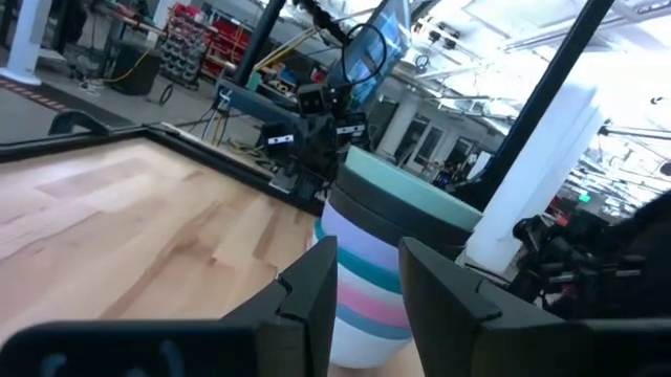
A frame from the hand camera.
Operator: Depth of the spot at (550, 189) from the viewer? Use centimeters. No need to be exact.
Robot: 405
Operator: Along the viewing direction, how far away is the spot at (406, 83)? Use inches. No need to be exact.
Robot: 214
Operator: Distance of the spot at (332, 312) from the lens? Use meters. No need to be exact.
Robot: 0.09
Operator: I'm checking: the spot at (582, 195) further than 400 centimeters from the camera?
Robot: Yes.
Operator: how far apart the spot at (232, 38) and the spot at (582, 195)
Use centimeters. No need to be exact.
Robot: 543
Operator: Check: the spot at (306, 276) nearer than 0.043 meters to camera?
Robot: No.
